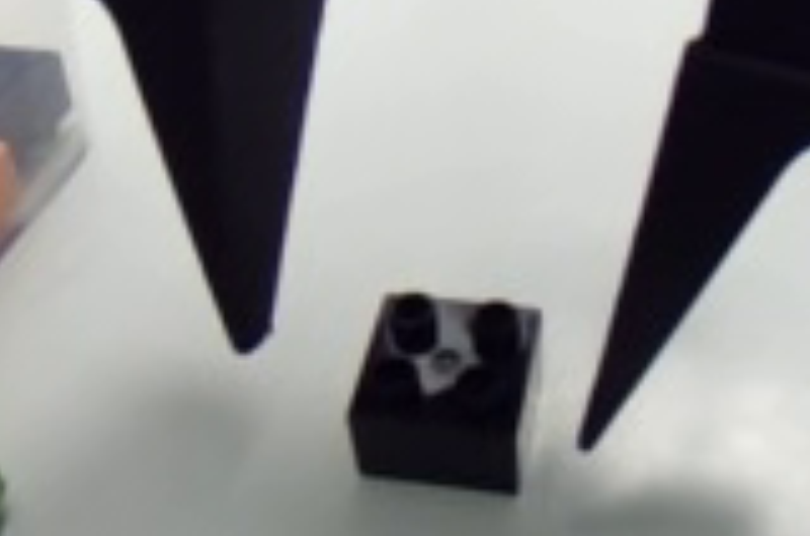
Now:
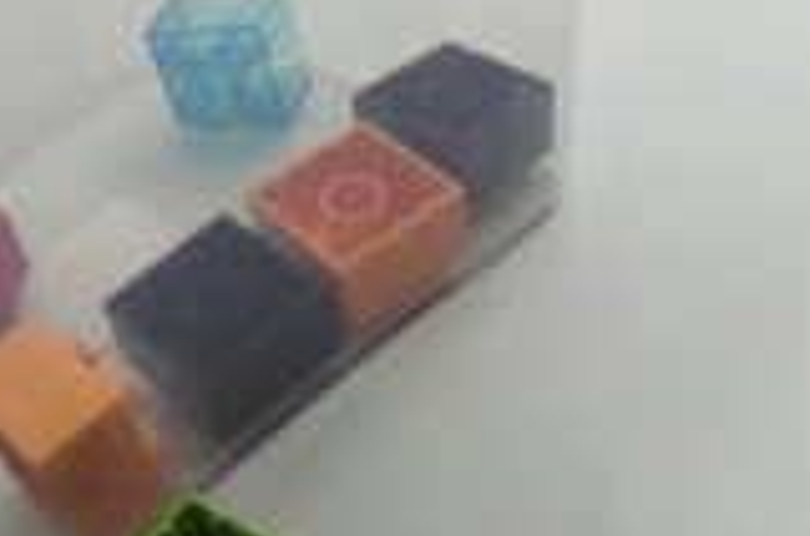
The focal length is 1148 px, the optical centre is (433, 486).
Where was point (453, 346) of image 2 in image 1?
[29, 273]
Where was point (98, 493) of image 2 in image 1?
out of view
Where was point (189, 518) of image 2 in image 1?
out of view
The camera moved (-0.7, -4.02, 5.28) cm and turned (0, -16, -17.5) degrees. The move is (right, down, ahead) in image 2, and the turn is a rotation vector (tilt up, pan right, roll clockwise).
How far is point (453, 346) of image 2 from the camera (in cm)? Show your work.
Same point in image 1: (29, 273)
Lens distortion: too large to triangulate
Depth by eye ≈ 22.8 cm
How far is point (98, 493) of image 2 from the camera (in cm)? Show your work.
Same point in image 1: out of view, so can't triangulate
Depth by eye ≈ 18.9 cm
